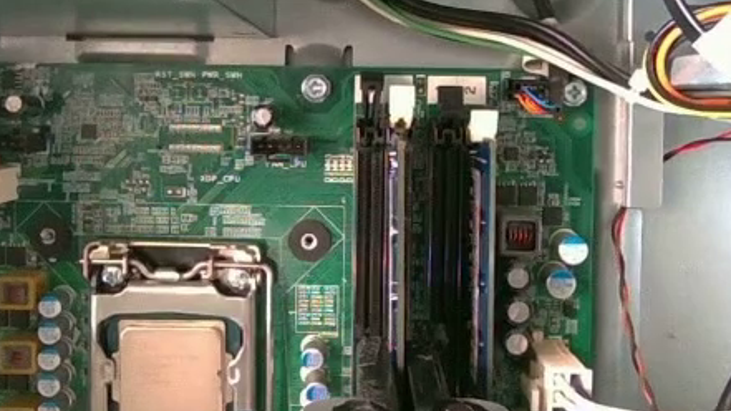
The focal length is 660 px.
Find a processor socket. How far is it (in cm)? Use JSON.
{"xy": [169, 368], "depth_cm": 18.3}
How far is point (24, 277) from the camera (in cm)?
18.2
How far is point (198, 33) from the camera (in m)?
0.188
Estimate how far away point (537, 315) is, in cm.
17.9
